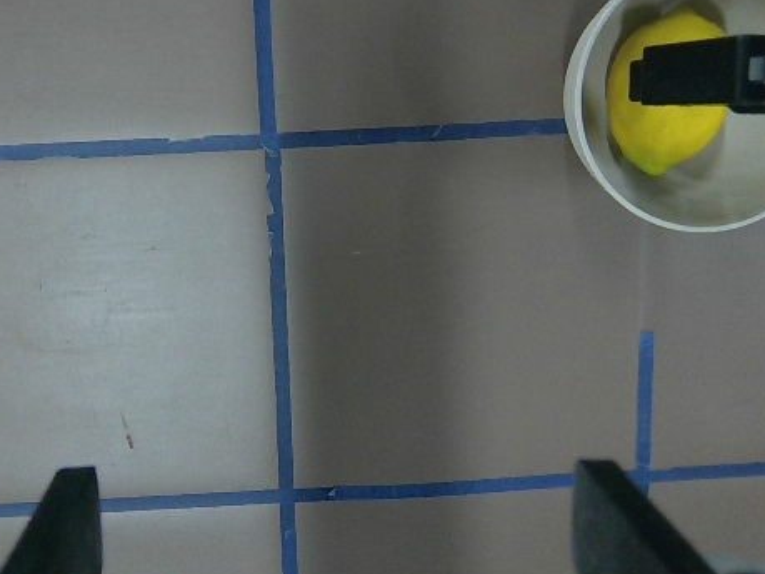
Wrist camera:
[request] Say the move that gets the fingers lined up with the lemon @ (657, 139). [cm] Count right and down as positive.
[reply] (20.0, -6.1)
[request] Determine the axial distance between the fingertips and the lemon @ (657, 139). [cm]
[reply] 27.8
